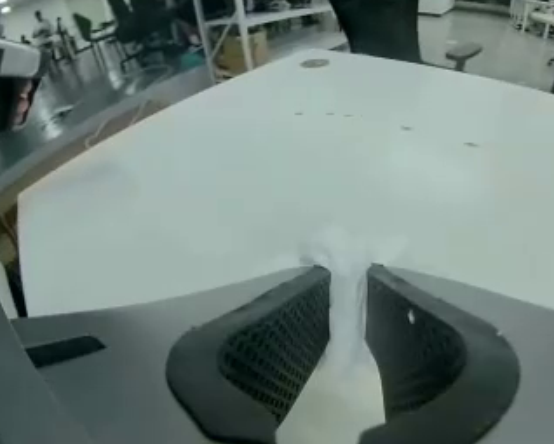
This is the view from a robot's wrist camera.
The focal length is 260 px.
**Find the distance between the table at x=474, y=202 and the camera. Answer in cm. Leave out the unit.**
17.0

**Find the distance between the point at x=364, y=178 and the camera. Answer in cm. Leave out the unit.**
21.5

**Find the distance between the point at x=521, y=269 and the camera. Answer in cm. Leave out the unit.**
13.0

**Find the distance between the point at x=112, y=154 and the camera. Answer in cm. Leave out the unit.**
32.3

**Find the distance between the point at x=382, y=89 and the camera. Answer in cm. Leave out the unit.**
31.5

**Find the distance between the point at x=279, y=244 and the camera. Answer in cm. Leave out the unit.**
19.3

